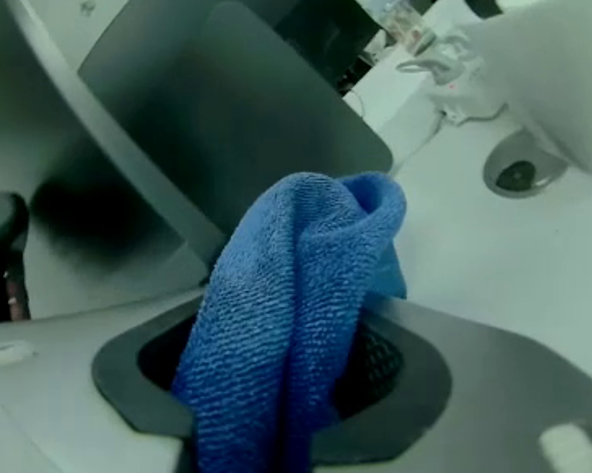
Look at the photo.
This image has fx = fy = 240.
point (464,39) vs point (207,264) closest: point (207,264)
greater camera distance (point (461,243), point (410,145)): point (410,145)
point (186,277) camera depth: 106mm
